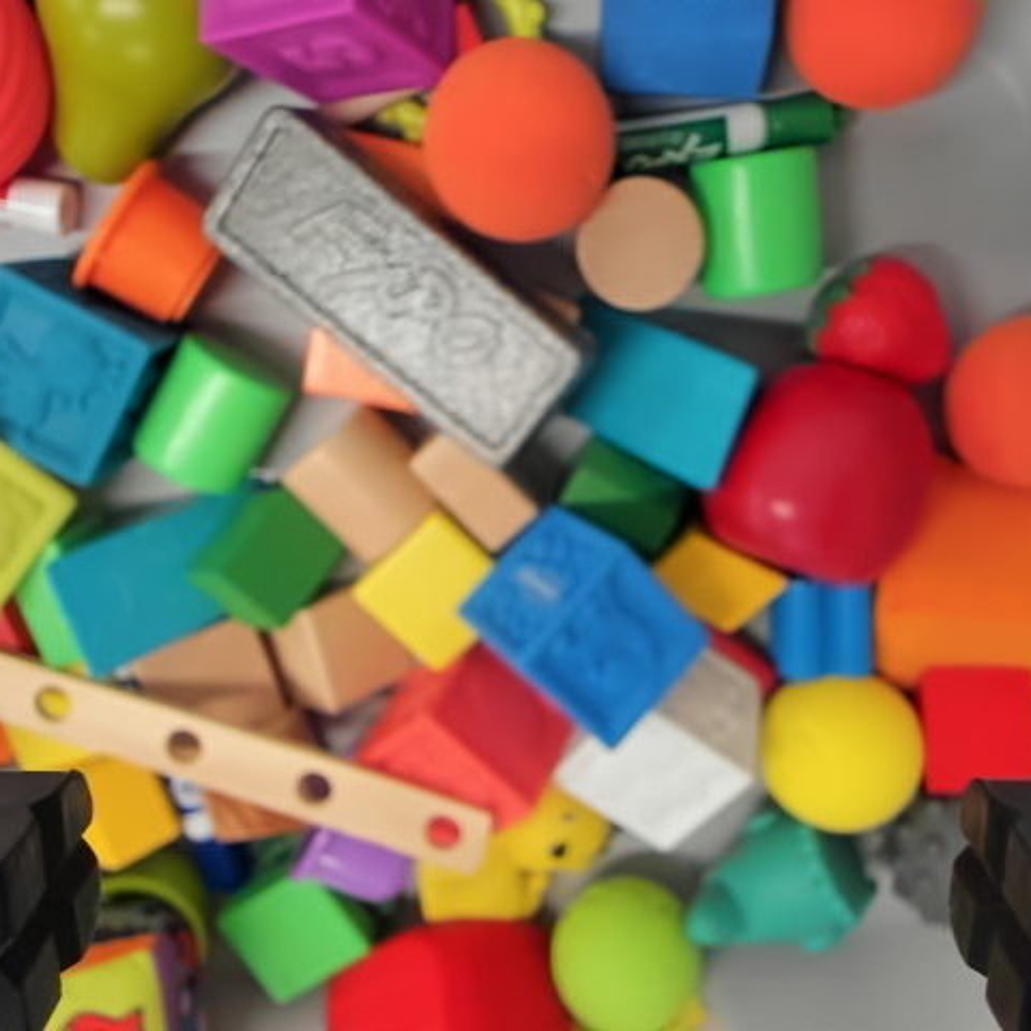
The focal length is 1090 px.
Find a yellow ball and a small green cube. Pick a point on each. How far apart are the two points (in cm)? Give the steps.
Yellow ball: pixel (843, 739), depth ≈ 39.9 cm
Small green cube: pixel (273, 557), depth ≈ 39.1 cm
Difference in the image plane ≈ 21.7 cm
Depth difference = 39.9 - 39.1 = 0.8 cm
Total distance = √(difference in the image plane² + depth difference²) = √(21.7² + 0.8²) = 21.7 cm
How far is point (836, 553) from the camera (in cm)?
36.5
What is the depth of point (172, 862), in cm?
45.4
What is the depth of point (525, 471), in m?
0.422
